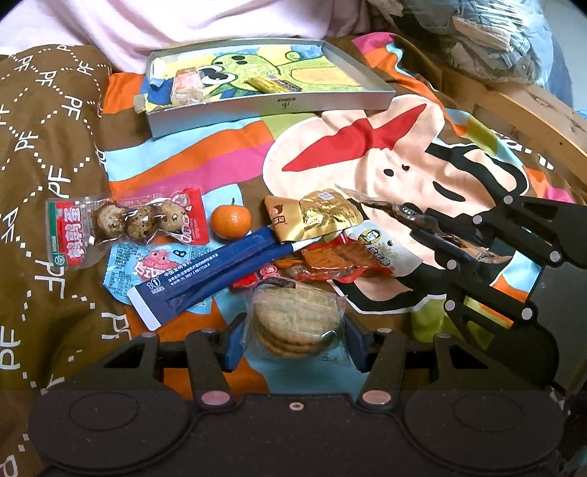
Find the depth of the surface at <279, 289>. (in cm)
14.5 cm
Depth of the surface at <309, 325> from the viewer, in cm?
13.0 cm
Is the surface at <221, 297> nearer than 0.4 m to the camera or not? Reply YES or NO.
YES
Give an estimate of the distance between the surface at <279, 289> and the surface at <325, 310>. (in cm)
2.7 cm
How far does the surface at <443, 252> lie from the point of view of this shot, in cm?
17.2 cm
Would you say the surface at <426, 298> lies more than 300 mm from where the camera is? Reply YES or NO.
NO
